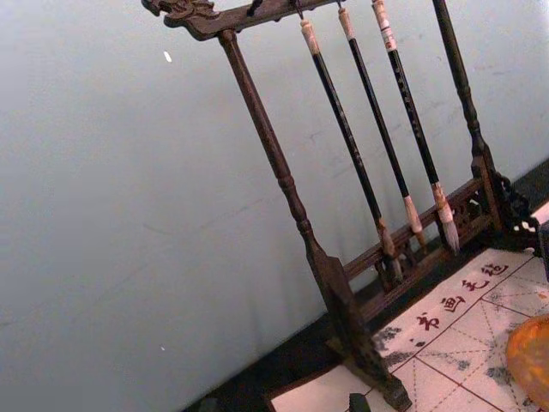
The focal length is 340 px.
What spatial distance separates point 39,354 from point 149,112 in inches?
9.90

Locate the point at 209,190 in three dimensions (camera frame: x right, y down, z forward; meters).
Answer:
(-0.070, -0.010, 0.359)

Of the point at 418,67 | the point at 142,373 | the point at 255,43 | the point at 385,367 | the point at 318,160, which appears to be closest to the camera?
the point at 385,367

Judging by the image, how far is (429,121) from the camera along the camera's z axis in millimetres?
470

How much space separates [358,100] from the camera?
42.7cm

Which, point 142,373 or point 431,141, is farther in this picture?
point 431,141

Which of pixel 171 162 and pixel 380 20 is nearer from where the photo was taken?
pixel 380 20

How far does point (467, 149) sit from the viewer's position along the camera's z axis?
496mm

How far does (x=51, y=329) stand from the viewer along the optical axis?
315 mm

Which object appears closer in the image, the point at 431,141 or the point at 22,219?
the point at 22,219

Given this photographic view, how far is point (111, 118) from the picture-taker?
0.322m

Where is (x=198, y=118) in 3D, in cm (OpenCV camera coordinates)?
(-8.0, -8.6, 35.1)

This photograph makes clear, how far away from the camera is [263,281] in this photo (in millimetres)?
383

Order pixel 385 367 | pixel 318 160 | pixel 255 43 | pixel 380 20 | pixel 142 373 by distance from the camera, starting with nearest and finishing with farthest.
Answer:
pixel 385 367
pixel 380 20
pixel 142 373
pixel 255 43
pixel 318 160

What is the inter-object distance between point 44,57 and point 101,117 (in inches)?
2.66

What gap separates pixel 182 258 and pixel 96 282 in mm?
83

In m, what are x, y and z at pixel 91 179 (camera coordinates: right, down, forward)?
(-0.175, -0.020, 0.319)

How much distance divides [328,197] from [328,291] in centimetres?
18.6

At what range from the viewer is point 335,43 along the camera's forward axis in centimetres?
41.2

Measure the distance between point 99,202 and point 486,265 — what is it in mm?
382

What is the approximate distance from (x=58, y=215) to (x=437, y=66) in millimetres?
501

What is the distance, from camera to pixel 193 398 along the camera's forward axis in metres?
0.364

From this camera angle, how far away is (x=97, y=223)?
32.5cm
